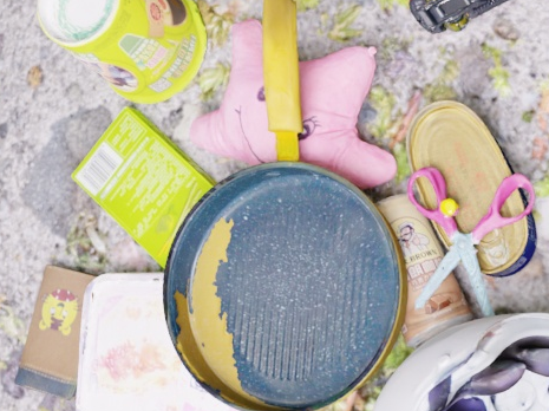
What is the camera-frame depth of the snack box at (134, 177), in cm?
96.9
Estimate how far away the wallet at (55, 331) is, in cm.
97.8
